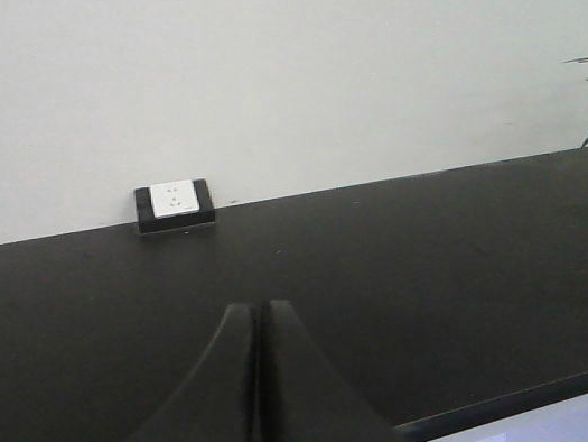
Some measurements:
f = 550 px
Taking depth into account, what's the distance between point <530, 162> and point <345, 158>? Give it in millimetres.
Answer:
about 454 mm
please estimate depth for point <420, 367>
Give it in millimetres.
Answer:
about 578 mm
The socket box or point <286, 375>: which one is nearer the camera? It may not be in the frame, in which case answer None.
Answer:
point <286, 375>
